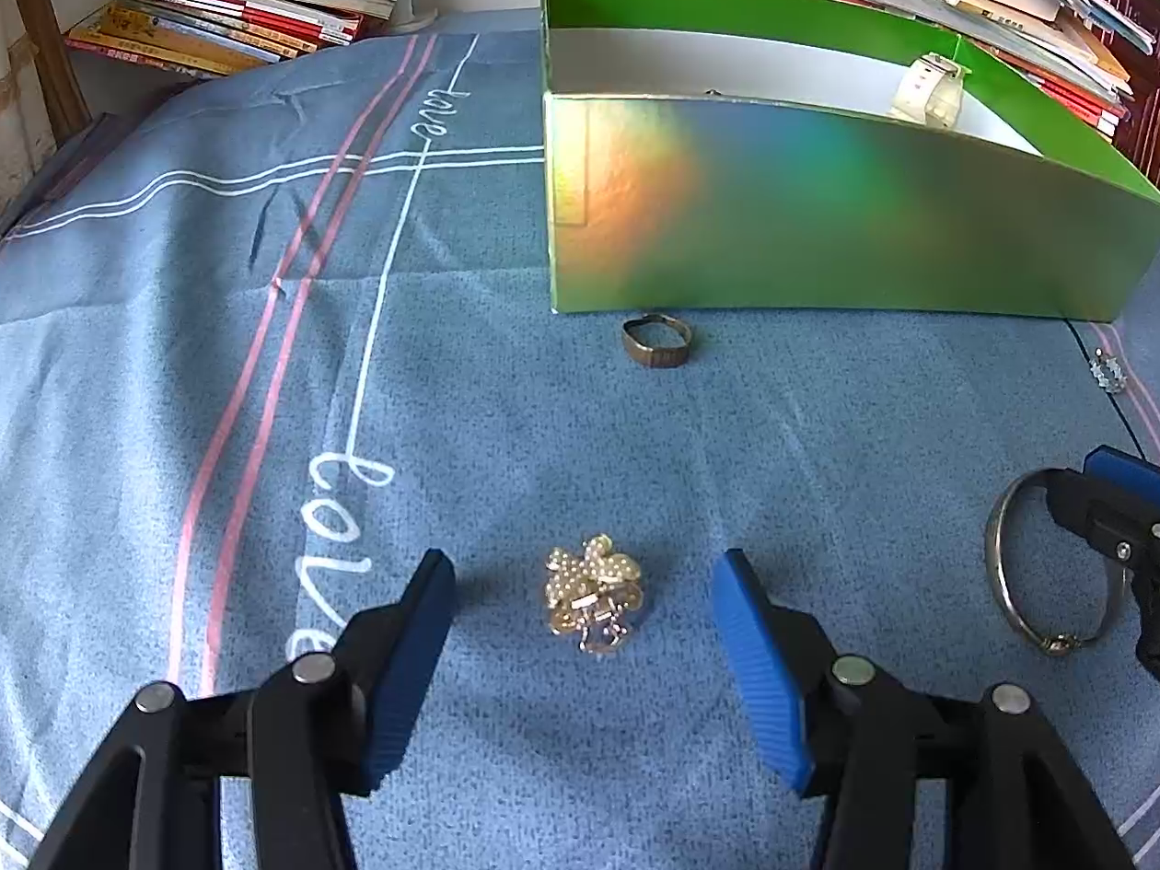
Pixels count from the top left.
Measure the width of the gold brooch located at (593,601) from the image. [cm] About 2.2 cm across.
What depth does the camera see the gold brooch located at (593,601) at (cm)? About 11.7 cm.
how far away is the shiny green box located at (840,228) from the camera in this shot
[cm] 14.9 cm or so.
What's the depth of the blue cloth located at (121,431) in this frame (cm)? Maybe 14.9 cm.
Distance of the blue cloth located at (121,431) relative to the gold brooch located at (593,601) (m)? About 0.168 m apart.
